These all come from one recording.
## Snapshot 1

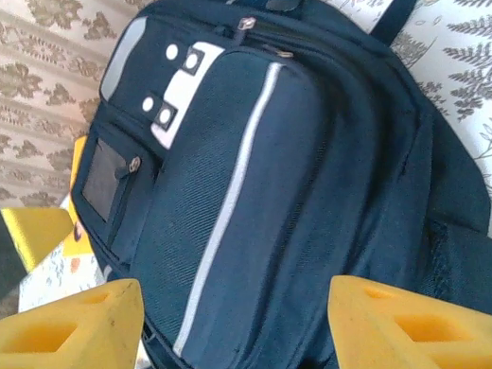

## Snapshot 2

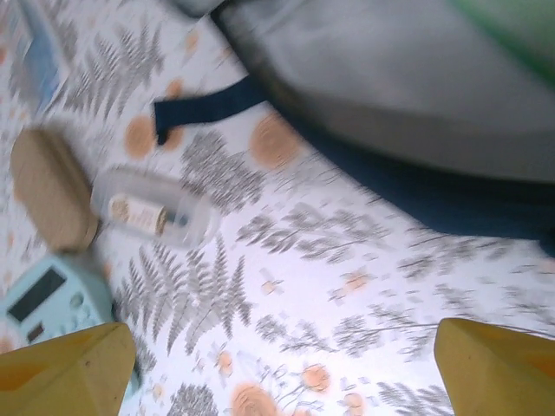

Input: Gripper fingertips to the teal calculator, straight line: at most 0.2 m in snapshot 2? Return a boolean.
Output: False
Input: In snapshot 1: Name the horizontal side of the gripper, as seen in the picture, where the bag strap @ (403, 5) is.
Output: Right
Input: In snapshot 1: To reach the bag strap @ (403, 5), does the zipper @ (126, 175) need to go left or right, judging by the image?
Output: Right
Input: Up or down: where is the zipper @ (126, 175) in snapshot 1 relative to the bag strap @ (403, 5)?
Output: Down
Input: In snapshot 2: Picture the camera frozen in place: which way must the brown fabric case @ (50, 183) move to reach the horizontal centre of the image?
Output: Right
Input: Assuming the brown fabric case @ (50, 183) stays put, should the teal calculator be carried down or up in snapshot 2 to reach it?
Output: Up
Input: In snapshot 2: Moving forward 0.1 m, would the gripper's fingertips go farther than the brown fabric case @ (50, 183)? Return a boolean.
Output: False
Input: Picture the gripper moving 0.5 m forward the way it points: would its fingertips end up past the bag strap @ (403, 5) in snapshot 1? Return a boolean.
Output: True
